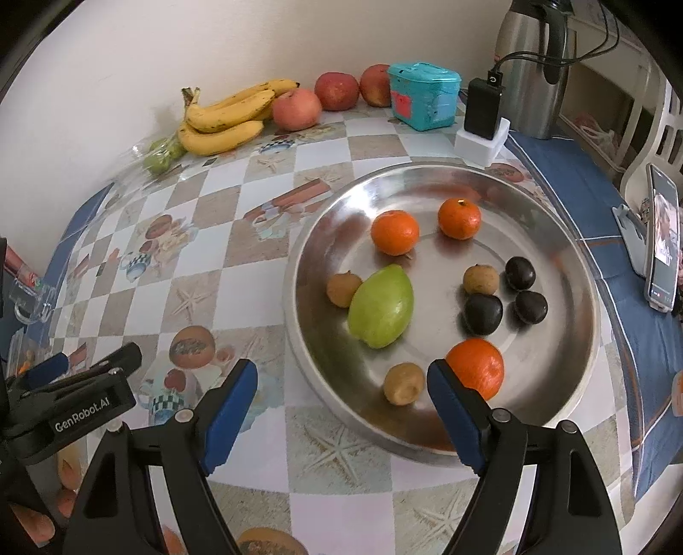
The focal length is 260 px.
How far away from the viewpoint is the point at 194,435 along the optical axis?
0.06 meters

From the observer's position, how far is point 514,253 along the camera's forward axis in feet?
0.61

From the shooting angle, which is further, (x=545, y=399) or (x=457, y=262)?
(x=457, y=262)

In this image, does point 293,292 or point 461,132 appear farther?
point 461,132

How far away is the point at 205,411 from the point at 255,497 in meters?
0.12

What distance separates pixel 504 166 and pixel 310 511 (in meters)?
0.39

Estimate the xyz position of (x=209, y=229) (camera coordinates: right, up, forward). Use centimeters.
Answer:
(-14.5, 7.1, 25.8)

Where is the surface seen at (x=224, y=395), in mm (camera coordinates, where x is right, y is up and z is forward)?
(-42, -37, 82)

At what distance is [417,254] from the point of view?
0.663 ft

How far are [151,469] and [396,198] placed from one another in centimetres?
32.9

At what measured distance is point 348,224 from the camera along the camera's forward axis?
20.8cm

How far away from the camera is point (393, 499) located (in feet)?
0.40

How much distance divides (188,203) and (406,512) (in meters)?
0.39

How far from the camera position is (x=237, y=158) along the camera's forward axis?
12.46 inches

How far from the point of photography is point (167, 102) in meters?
0.34

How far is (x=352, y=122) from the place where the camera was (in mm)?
320

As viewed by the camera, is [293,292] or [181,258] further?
[181,258]

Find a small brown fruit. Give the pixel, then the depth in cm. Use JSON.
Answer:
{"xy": [342, 289], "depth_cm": 17.6}
